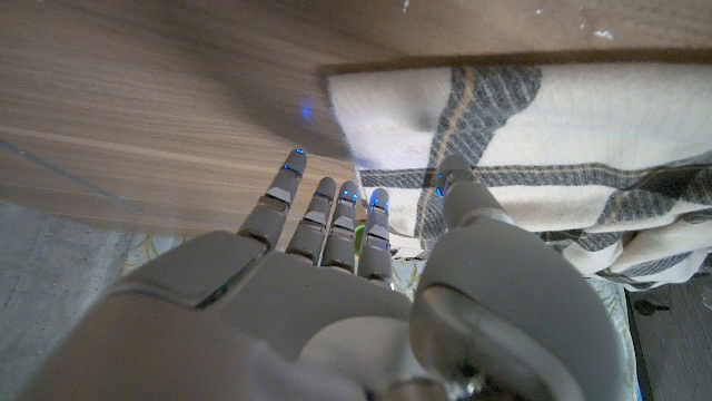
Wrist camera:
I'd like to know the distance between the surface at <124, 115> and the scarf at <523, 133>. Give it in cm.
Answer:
28.2
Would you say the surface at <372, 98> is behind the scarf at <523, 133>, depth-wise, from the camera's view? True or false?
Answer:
False
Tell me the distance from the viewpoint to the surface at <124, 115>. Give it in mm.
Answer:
182
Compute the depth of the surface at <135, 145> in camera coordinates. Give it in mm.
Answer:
222
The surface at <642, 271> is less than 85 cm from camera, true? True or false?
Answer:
True
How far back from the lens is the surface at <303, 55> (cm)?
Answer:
12.6
